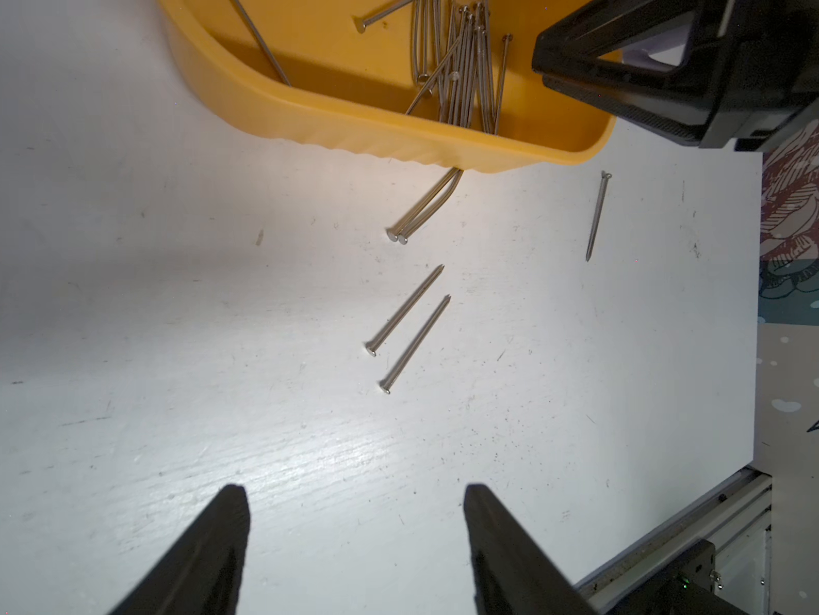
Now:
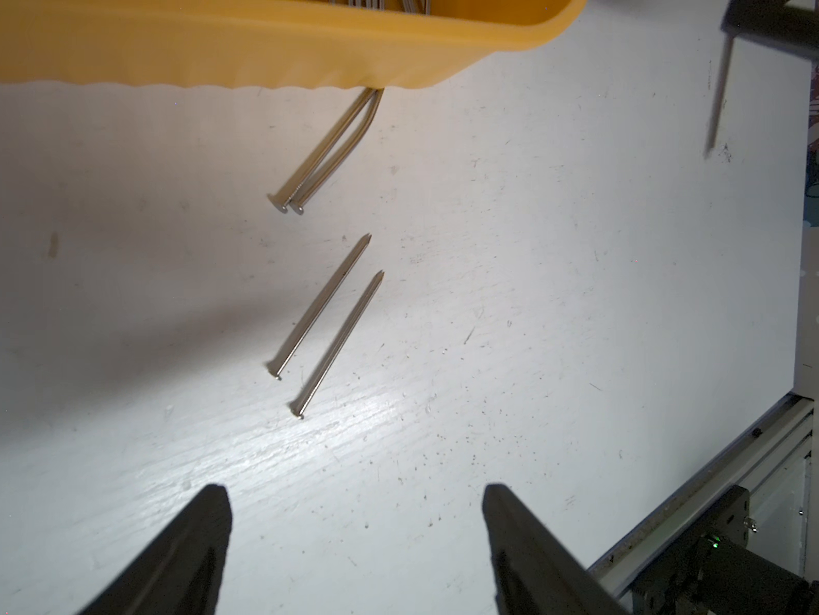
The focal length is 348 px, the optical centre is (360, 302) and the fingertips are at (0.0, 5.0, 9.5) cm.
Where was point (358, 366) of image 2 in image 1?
[425, 361]
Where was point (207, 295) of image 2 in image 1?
[339, 288]
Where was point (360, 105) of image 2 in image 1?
[448, 177]
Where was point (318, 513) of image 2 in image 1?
[384, 471]
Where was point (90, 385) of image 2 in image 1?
[261, 336]
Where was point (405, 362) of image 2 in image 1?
[456, 365]
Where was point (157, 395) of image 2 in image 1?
[298, 352]
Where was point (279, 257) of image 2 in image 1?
[385, 271]
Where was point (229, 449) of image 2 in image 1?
[334, 404]
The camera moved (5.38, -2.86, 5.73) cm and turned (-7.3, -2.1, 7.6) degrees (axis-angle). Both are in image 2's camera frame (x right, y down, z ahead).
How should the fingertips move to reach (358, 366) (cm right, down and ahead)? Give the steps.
Match in image 1: (425, 361)
Lens distortion: small
Without the rotation = (425, 361) rotated by (7.3, 2.1, -7.6) degrees = (442, 307)
Disparity in x = 442 − 358 = 84 px
Pixels from centre = 442 − 360 = 82 px
Depth = (focal length × move right − pixels from centre × move ahead) ÷ disparity = (348 × 5.38 − 82 × 5.73) ÷ 84 = (1872.24 − 469.86) ÷ 84 = 1402.38 ÷ 84 = 16.7 cm
Right of the camera ≈ -0.1 cm
Down from the camera ≈ 2.9 cm
From the fingertips = (right, down, depth) − fingertips = (-0.1, 2.9, 16.7) − (0.0, 5.0, 9.5) = (-0.1, -2.1, 7.2) cm
Between the fingers? no
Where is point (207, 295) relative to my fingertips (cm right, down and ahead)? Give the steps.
Match in image 1: (339, 288)
Lens distortion: small
Without the rotation = (339, 288) rotated by (7.3, 2.1, -7.6) degrees = (347, 245)
Disparity in x = 347 − 207 = 140 px
Pixels from centre = 347 − 360 = -13 px
Depth = (focal length × move right − pixels from centre × move ahead) ÷ disparity = (348 × 5.38 − (-13) × 5.73) ÷ 140 = (1872.24 − (-74.49)) ÷ 140 = 1946.73 ÷ 140 = 13.9 cm
Right of the camera = (x − centre x) × depth ÷ focal length = (207 − 360) × 13.9 ÷ 348 = -6.1 cm
Down from the camera = (y − centre y) × depth ÷ focal length = (295 − 302) × 13.9 ÷ 348 = -0.3 cm
From the fingertips = (right, down, depth) − fingertips = (-6.1, -0.3, 13.9) − (0.0, 5.0, 9.5) = (-6.1, -5.3, 4.4) cm
Between the fingers? no
